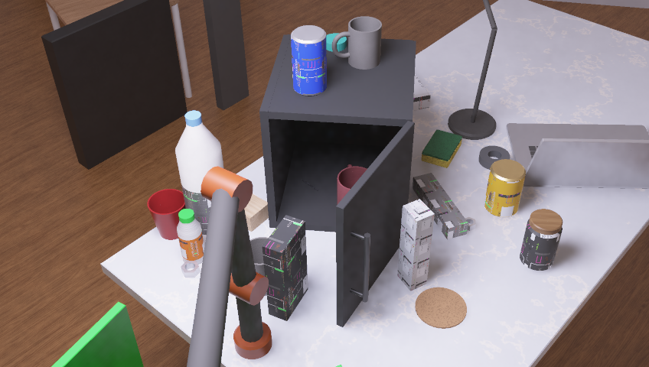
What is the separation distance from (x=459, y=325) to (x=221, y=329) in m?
0.617

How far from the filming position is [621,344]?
2138mm

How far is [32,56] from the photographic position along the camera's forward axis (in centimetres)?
340.3

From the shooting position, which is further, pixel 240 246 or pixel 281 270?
pixel 281 270

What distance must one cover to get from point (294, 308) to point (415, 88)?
0.765 meters

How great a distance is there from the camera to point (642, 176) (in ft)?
5.301

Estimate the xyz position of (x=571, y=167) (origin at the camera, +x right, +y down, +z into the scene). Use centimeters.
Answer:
(53.2, -3.5, 158.6)

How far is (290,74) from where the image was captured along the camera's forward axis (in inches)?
58.60

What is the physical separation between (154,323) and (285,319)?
0.946m

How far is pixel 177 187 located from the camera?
8.827 feet

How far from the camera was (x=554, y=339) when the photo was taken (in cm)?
137.8

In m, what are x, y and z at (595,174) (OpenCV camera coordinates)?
(0.595, -0.019, 1.617)

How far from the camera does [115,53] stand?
8.633ft

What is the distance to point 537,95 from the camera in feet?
6.440

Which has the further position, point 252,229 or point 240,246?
point 252,229

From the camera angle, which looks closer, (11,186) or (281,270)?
(281,270)

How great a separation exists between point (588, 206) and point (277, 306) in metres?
0.740
